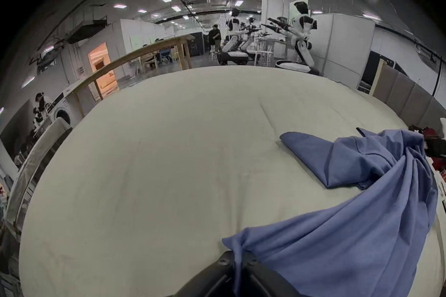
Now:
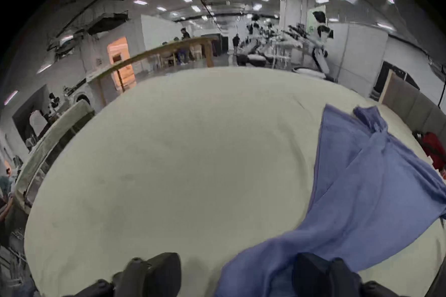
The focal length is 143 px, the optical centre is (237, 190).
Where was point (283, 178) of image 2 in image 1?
hidden
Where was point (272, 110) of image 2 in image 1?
[211, 139]
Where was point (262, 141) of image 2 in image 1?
[173, 216]
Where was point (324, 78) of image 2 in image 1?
[309, 71]
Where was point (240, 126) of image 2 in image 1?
[154, 183]
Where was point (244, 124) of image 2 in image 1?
[160, 180]
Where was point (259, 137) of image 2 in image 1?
[170, 209]
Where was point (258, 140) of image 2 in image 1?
[167, 215]
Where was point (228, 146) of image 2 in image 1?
[130, 230]
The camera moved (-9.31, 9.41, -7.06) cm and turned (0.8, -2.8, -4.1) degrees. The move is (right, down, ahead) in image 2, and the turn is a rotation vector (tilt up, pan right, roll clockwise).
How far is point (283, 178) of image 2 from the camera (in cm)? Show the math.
Match in image 1: hidden, so can't triangulate
Estimated depth ≈ 15.8 cm
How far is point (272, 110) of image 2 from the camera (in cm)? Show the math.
Match in image 1: (211, 139)
Lens distortion: too large to triangulate
Estimated depth ≈ 26.3 cm
